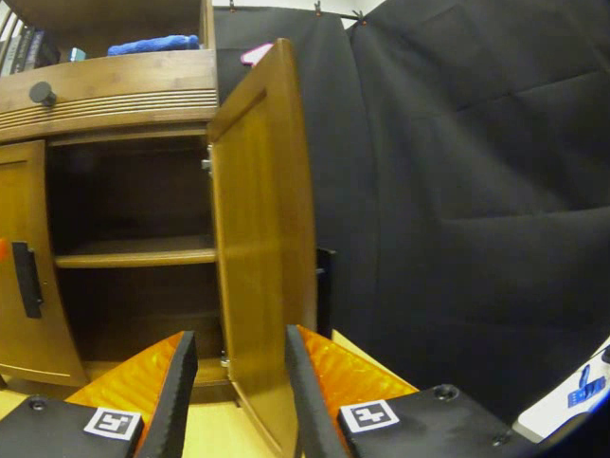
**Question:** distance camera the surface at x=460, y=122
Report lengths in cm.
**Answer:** 83.1 cm

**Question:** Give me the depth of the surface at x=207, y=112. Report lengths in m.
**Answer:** 0.416 m

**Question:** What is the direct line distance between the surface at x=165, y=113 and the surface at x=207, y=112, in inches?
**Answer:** 2.6 in

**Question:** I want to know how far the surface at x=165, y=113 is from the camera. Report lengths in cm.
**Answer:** 39.4 cm

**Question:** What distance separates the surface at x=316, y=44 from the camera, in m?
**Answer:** 1.043 m

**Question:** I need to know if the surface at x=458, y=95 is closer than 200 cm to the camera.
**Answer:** yes

